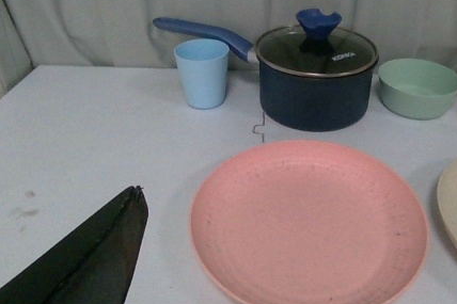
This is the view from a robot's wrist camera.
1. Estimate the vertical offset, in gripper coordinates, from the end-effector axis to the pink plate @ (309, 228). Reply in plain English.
In the tool frame, the vertical correction needed to align with the pink plate @ (309, 228) is 10.1 inches down.
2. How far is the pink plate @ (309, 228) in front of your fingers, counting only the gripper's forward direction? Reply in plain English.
To be level with the pink plate @ (309, 228), the gripper must still advance 9.0 inches.
